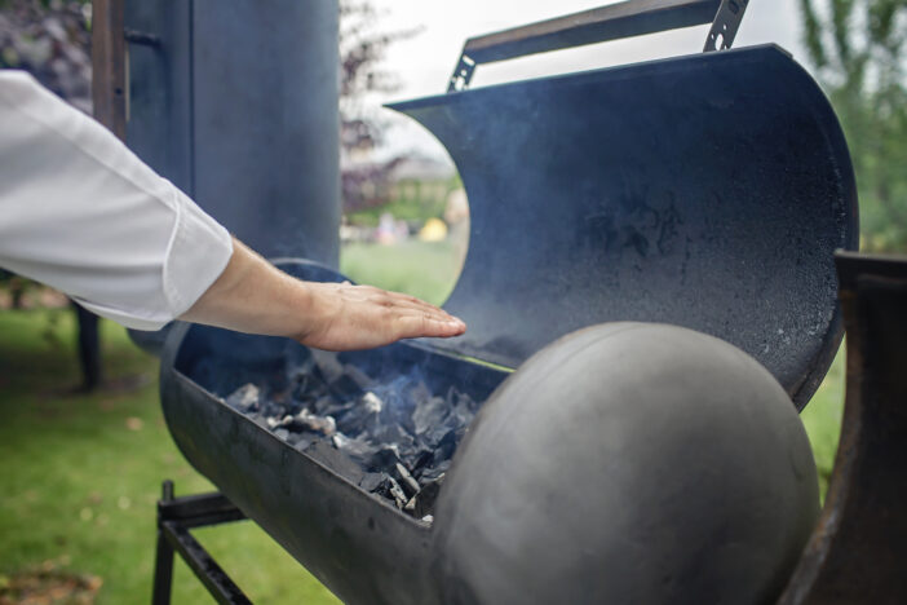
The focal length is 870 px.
- Can you tell if the curved metal lid at 655,208 is more than 40 cm away from the camera? Return a boolean.
- True
- Can you tell if point 649,442 is more than 27 cm away from the camera? Return a boolean.
- True
- Can you tell if point 202,127 is more than 59 cm away from the camera? Return a boolean.
- True
- Can you tell if point 764,292 is more than 53 cm away from the camera? Return a boolean.
- True
- Can you tell if point 226,89 is more than 300 cm away from the camera? Return a boolean.
- False
- how far the curved metal lid at 655,208 from point 202,127
- 73.7 cm.
- Find the real distance, not the image one, between point 649,442 and point 764,292.
- 38.6 cm.
